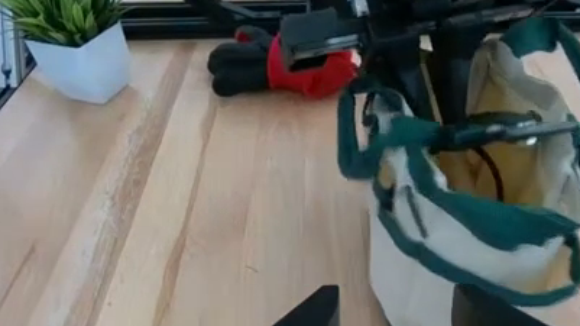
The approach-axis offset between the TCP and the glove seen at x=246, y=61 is 41.6 centimeters.
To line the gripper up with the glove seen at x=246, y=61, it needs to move 12.0 centimeters to the left.
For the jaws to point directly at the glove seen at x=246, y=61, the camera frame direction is up.
